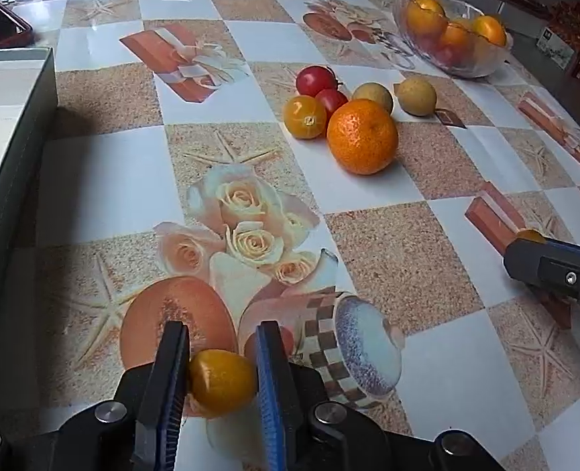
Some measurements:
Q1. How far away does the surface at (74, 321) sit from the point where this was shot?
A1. The surface at (74, 321) sits about 13.1 cm away.

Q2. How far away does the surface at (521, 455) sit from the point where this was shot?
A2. The surface at (521, 455) sits about 14.2 cm away.

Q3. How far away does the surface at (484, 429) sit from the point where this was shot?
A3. The surface at (484, 429) sits about 14.6 cm away.

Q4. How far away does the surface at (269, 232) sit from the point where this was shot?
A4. The surface at (269, 232) sits about 17.8 cm away.

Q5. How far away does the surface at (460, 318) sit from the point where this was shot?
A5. The surface at (460, 318) sits about 17.6 cm away.

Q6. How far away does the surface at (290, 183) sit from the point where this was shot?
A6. The surface at (290, 183) sits about 19.9 cm away.

